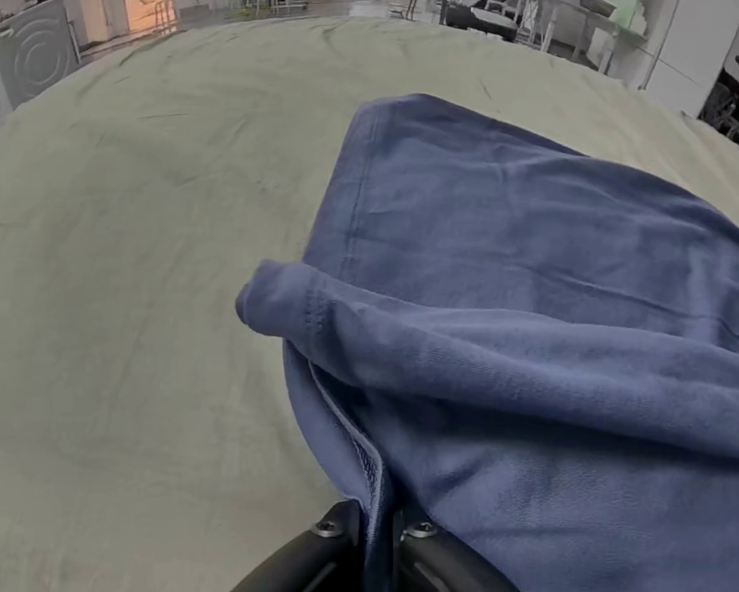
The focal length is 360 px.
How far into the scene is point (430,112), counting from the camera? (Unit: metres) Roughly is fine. 0.22
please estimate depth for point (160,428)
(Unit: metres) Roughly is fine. 0.10
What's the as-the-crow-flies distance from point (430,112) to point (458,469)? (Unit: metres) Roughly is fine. 0.21
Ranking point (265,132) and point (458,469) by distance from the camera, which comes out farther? point (265,132)
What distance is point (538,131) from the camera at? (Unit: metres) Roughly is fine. 0.26
